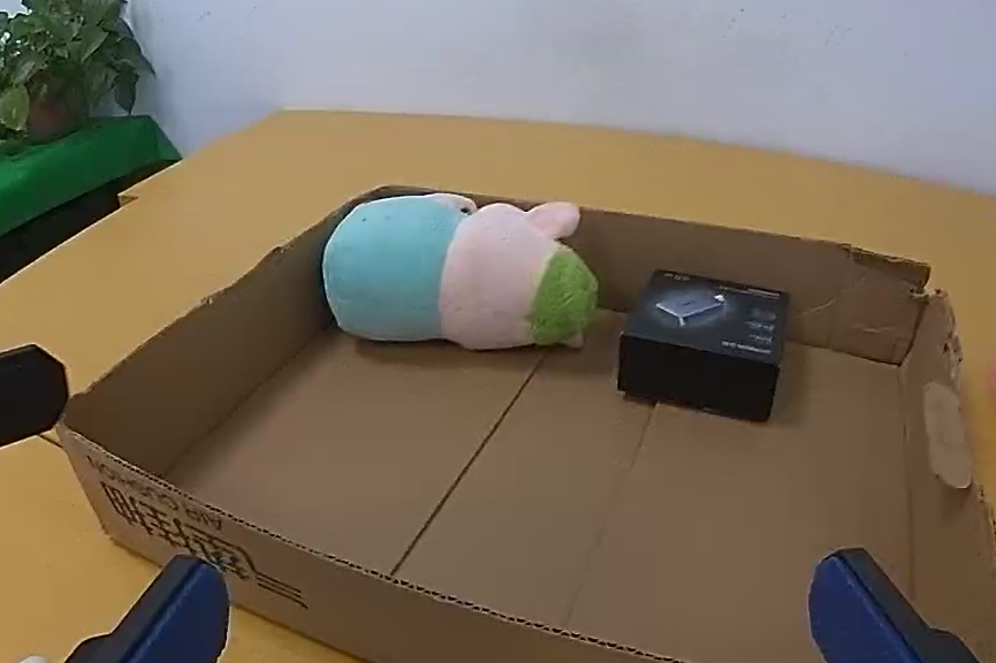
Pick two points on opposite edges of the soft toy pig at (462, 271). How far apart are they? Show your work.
True size ≈ 18.2 cm
Endpoints: (324, 261), (596, 281)
Apparent size = sqrt((596 - 324)^2 + (281 - 261)^2) = 273 px
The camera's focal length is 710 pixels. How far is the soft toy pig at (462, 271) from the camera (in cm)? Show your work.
Distance = focal length * true size / apparent size = 710 * 18.2 / 273 = 47.3 cm
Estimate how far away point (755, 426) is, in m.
0.426
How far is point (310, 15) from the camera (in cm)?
104.9
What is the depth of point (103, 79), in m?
1.102
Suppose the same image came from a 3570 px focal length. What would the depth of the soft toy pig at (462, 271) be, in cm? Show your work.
Distance = focal length * true size / apparent size = 3570 * 18.2 / 273 = 238.0 cm
